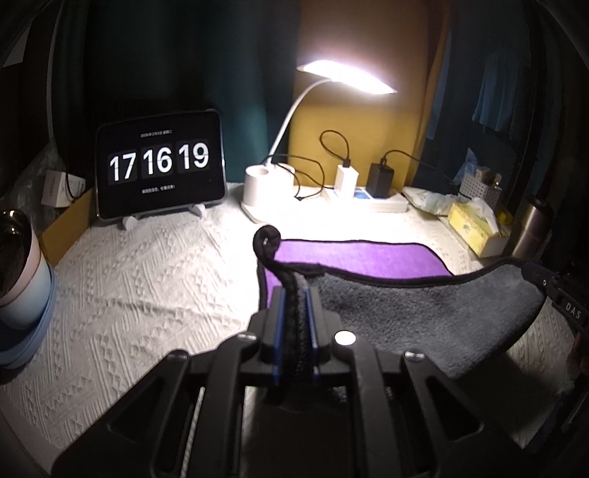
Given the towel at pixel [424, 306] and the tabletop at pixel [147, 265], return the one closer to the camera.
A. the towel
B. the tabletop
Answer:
A
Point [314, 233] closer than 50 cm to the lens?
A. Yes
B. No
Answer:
A
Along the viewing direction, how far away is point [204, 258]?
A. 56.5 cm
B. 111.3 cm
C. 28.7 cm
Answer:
C
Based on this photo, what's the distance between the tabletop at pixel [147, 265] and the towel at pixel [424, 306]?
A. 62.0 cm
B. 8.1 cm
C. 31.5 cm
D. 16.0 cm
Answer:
C
